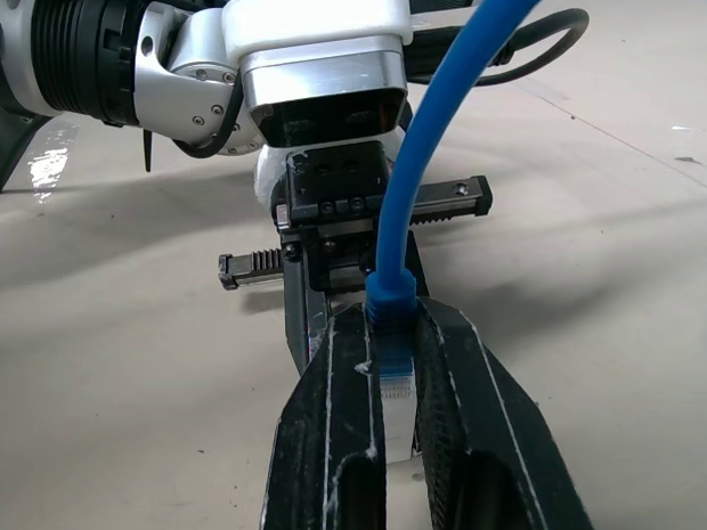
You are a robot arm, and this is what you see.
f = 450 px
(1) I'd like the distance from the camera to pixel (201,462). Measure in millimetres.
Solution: 140 millimetres
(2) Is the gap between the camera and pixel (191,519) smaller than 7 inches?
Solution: Yes
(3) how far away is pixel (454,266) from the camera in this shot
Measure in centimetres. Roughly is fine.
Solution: 20 centimetres
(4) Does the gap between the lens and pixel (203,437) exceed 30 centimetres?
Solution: No
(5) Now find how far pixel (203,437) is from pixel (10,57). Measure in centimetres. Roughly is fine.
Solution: 18 centimetres
